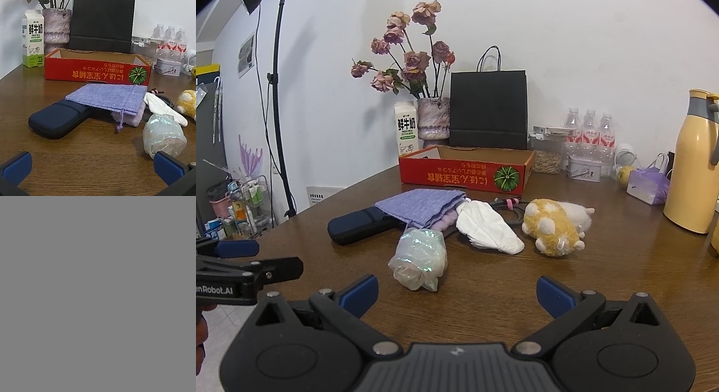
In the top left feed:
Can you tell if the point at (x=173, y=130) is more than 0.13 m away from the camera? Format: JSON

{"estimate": true}

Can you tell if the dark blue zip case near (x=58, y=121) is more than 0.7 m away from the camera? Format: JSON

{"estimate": false}

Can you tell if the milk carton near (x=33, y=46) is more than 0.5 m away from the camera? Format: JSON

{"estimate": true}

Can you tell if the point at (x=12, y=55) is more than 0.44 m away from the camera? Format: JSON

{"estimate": true}

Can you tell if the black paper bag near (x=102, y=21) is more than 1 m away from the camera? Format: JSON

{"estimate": false}

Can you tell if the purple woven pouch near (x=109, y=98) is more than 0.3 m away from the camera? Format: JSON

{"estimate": true}

